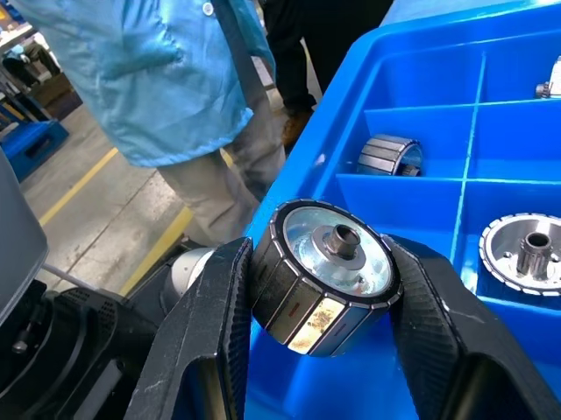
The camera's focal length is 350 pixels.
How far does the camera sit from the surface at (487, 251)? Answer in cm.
13.4
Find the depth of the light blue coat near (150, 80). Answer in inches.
22.6
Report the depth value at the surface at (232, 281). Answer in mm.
75
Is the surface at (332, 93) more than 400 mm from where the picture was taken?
no
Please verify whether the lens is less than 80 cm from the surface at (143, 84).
yes
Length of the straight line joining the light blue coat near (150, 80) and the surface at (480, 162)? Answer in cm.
54.5
